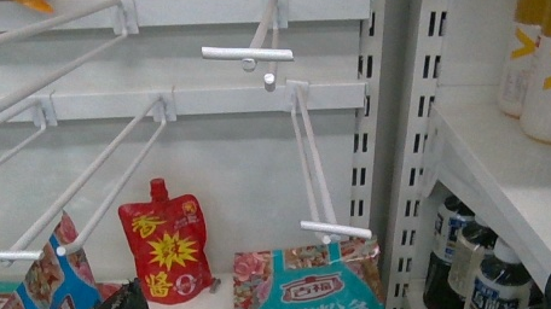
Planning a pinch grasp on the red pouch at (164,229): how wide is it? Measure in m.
Somewhere near 0.093 m.
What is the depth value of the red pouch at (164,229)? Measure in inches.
Looks like 23.4 in.
